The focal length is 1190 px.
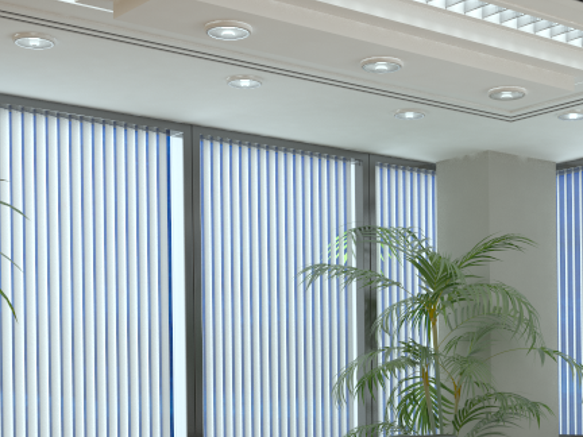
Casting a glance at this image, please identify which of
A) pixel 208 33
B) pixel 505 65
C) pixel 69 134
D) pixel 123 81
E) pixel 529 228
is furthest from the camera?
pixel 529 228

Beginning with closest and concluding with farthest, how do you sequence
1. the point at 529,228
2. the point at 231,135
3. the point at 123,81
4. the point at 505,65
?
1. the point at 505,65
2. the point at 123,81
3. the point at 231,135
4. the point at 529,228

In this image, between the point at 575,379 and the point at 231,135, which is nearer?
the point at 231,135

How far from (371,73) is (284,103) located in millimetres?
1506

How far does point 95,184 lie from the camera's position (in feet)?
27.0

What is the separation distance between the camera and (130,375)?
8.24 metres

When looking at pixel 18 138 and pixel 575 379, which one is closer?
pixel 18 138

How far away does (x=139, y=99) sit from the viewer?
7938 mm

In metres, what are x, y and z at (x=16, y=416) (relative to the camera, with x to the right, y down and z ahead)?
(-1.75, 1.26, 7.66)

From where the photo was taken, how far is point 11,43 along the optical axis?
6.78 metres

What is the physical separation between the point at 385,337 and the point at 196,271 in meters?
1.87

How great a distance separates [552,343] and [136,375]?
350 cm

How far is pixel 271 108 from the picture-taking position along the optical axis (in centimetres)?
816

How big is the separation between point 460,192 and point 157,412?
3.09m

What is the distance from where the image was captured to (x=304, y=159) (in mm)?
9294

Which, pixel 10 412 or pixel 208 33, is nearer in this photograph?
pixel 208 33

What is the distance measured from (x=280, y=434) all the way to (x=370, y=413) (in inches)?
31.3

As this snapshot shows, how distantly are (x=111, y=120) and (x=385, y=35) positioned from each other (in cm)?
274

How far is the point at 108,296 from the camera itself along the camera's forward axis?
26.8 ft

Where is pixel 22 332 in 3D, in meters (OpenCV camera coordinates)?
(-1.73, 0.74, 7.79)

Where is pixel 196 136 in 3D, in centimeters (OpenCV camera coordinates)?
(-66, -56, 863)

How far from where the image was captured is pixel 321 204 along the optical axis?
9340 millimetres

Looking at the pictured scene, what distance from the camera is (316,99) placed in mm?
7900
